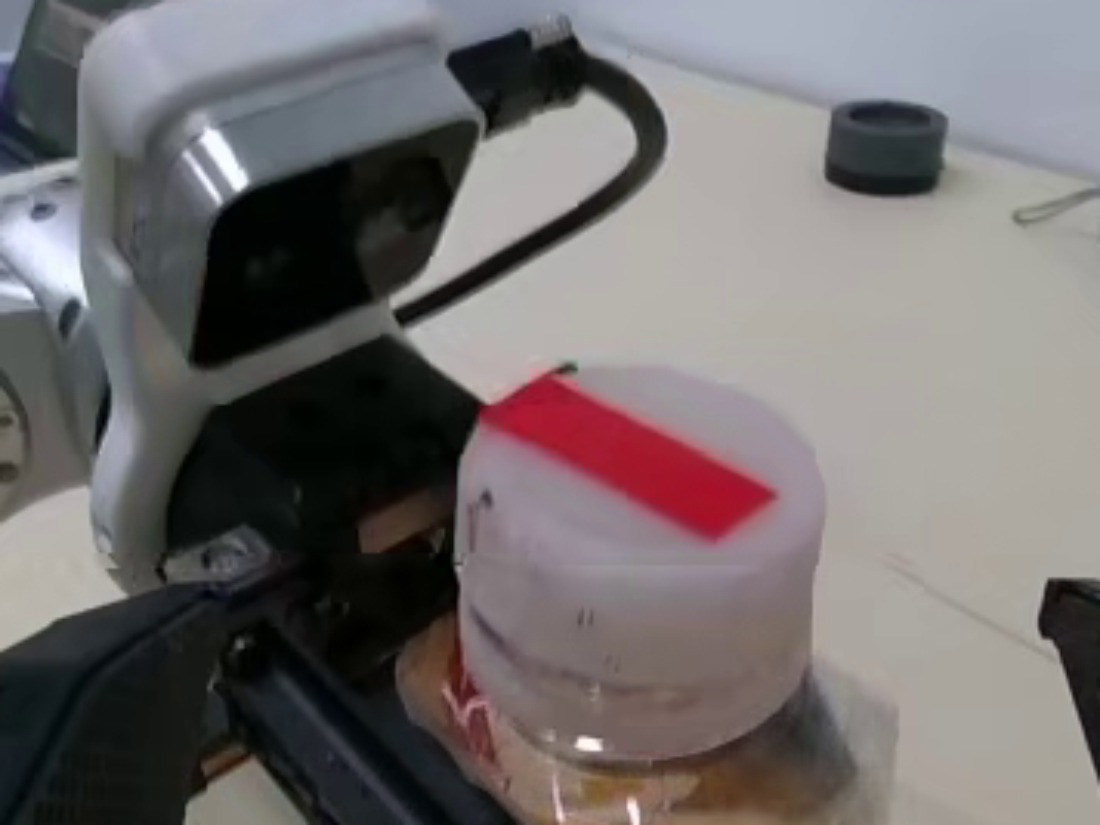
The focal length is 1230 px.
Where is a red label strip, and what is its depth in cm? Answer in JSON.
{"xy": [566, 424], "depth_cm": 13.7}
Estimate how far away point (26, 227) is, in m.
0.245
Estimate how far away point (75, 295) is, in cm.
23.1
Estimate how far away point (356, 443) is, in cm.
19.0
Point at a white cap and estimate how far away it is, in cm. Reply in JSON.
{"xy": [628, 634], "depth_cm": 12.4}
